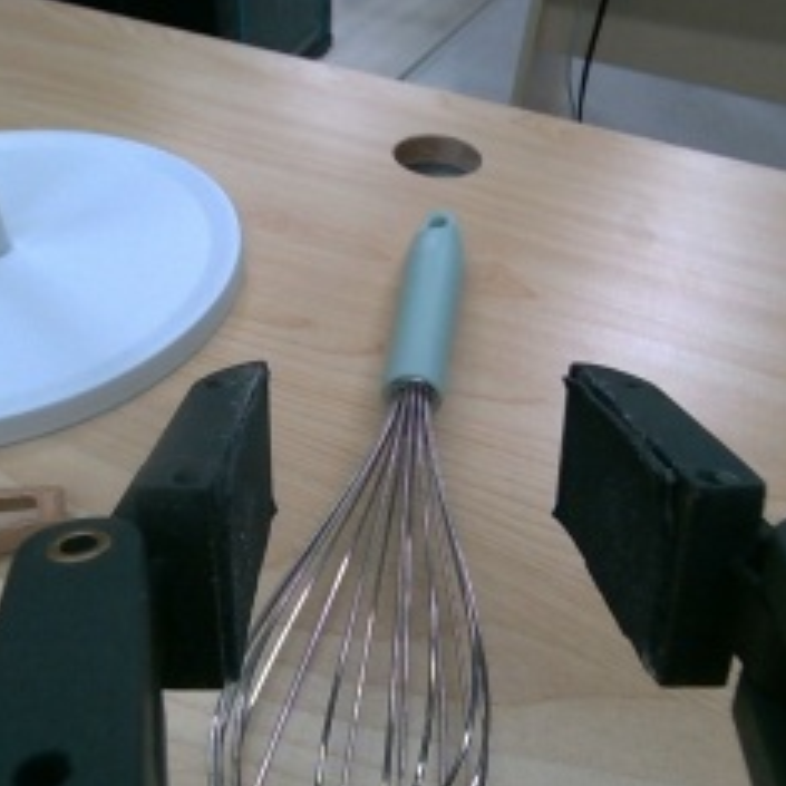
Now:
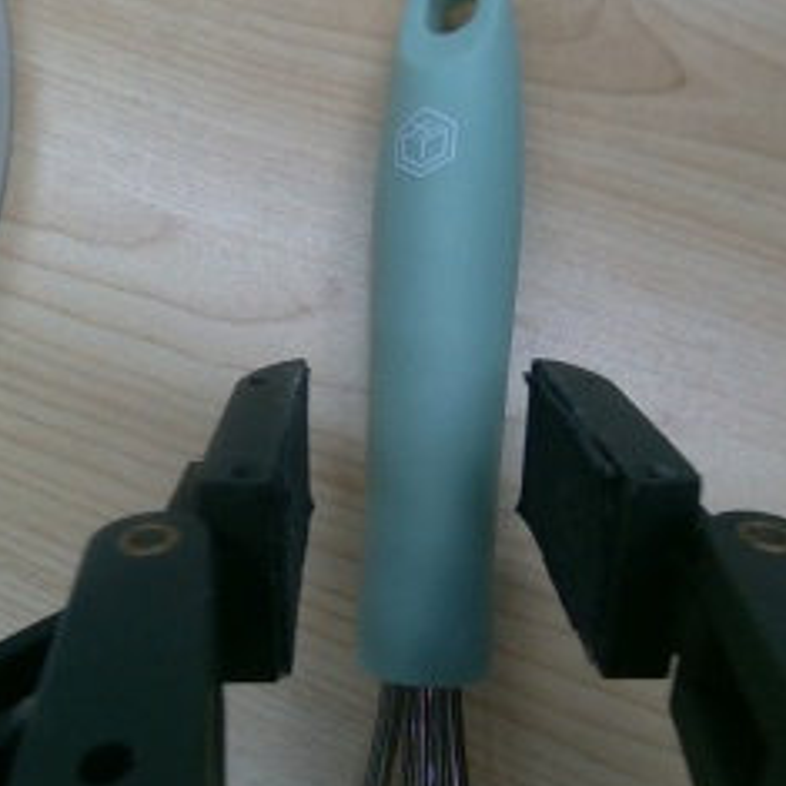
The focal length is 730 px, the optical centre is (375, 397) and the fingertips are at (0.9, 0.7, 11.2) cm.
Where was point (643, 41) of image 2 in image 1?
[514, 285]
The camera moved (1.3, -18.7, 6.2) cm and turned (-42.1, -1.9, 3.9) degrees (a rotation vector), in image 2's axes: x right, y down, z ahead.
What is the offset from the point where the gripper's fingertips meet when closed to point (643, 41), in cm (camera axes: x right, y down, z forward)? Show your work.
Same point in image 1: (514, 285)
Lens distortion: small
Without the rotation = (514, 285) rotated by (42.1, 1.9, -3.9) degrees = (590, -525)
Disparity in y = -525 - 41 = -566 px
Pixels from centre = -525 - 397 = -922 px
Depth = (focal length * move down - pixels from centre * move ahead) / disparity = (730 * (-18.7) - (-922) * 6.2) / (-566) = (-13651 - (-5716.4)) / (-566) = -7934.6 / (-566) = 14.0 cm
Right of the camera = (x - centre x) * depth / focal length = (643 - 375) * 14.0 / 730 = 5.1 cm
Down from the camera = (y - centre y) * depth / focal length = (41 - 397) * 14.0 / 730 = -6.8 cm
Offset = (right, down, depth) - fingertips = (5.1, -6.8, 14.0) - (0.9, 0.7, 11.2) = (4.2, -7.5, 2.8) cm
Between the fingers? no
